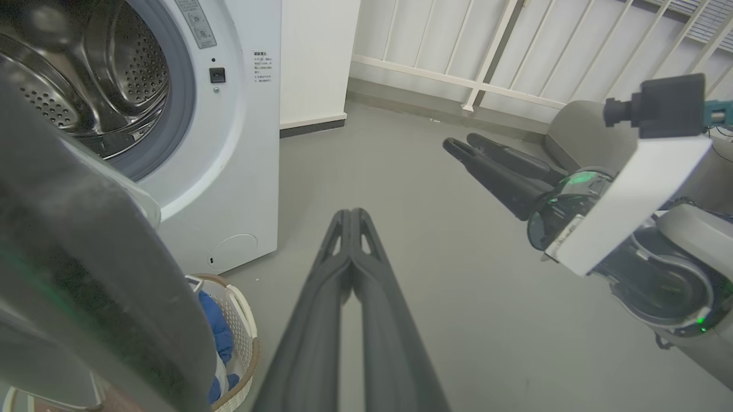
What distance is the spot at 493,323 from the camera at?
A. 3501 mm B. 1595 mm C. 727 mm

C.

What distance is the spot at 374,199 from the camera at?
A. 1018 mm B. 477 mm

A.

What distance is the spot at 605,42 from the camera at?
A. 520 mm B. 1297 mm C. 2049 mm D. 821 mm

B.

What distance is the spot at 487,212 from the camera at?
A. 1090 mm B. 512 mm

A.

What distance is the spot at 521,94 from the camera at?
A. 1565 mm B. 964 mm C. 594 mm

A.

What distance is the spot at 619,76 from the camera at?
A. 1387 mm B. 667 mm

A.

